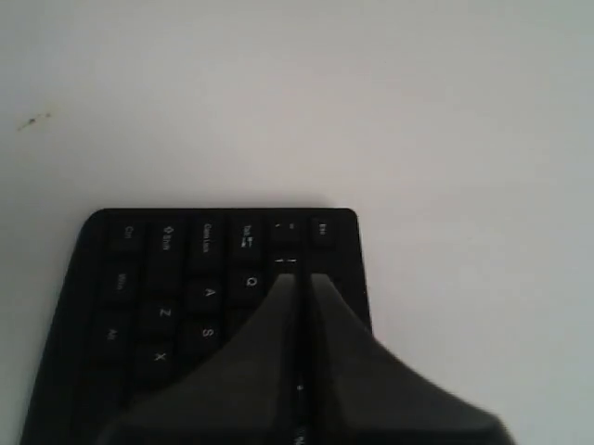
1. what's the real distance pixel x=293, y=273 to the keyboard @ x=168, y=279
2.3 inches
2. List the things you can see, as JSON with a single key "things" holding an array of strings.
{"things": ["black keyboard", "pale surface", "small brownish mark on the surface", "dark blurry shape at the bottom"]}
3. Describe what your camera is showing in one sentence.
Part of a black keyboard with white lettering lies on a plain pale surface, with a dark, blurry shape in front of it at the bottom of the picture.
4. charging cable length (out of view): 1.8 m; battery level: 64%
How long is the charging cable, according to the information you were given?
The charging cable is 1.8 m long.
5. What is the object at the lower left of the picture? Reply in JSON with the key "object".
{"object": "black keyboard"}
